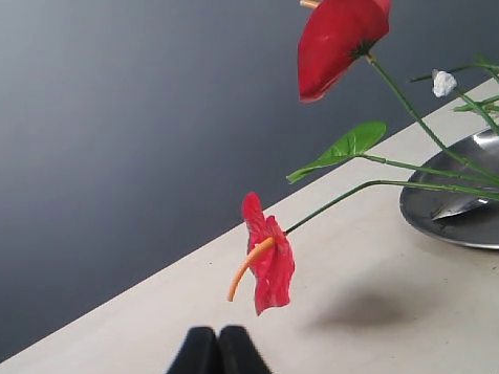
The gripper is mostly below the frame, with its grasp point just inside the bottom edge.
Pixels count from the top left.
### Left or right of the claw is the red flower near (344, 28)?
Right

### I want to know the distance between the gripper fingertips and the plate near (489, 227). In m, please.
0.440 meters

### Tell me the along-axis distance from the gripper's tips to the red flower near (344, 28). In m, please.
0.298 meters

### Is the red flower near (344, 28) higher or lower than the gripper's aim point in the wrist camera, and by what distance? In m, please.
0.075 meters up

